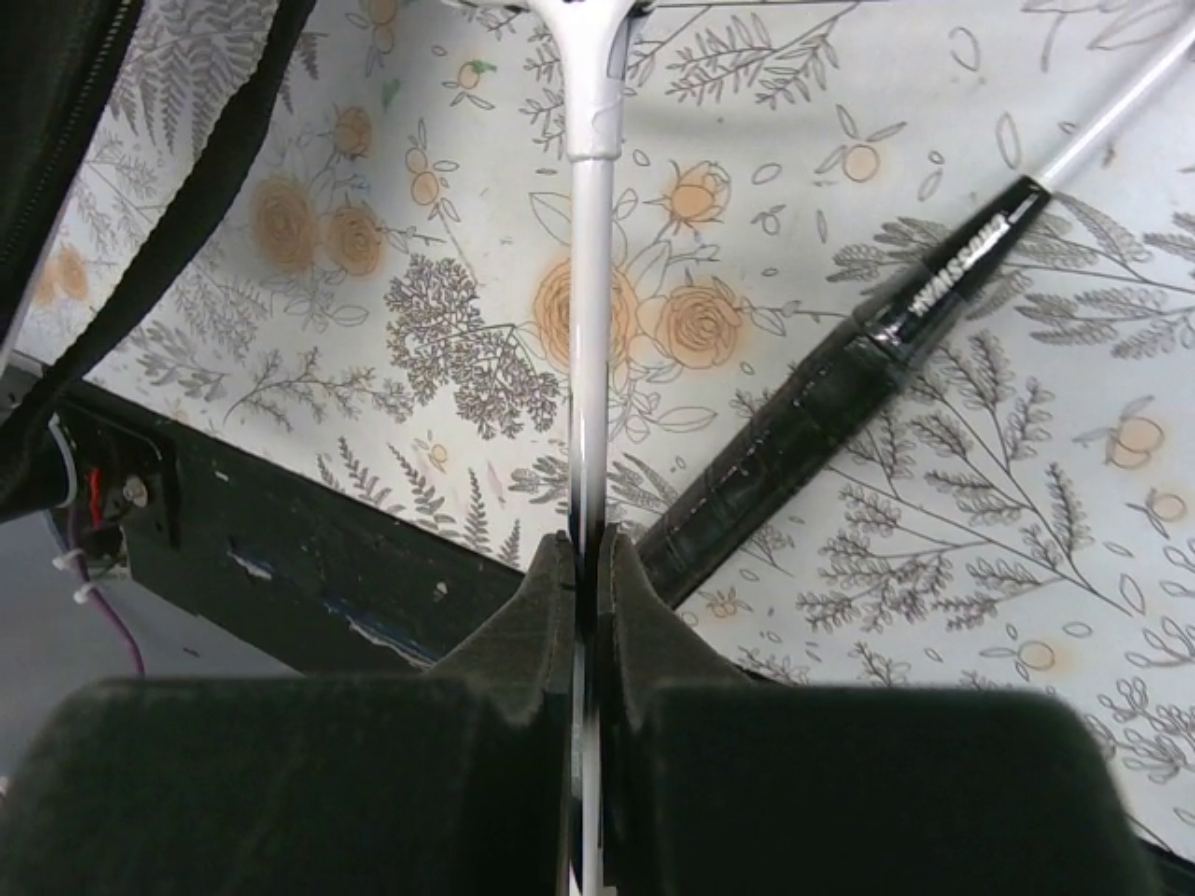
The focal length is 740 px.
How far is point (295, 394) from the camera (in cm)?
33.2
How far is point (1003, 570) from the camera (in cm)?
20.8
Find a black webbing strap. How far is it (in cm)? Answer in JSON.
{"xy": [247, 111], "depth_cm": 28.6}
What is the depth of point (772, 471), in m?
0.209
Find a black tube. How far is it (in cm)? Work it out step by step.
Pixel: (872, 353)
Edges: (812, 353), (873, 413)
Apparent span = √((873 - 812)² + (413 - 353)²) = 86 px
Real span ≈ 2.3 cm
Depth = focal length · real span / apparent span = 740 · 2.3 / 86 = 19.8 cm
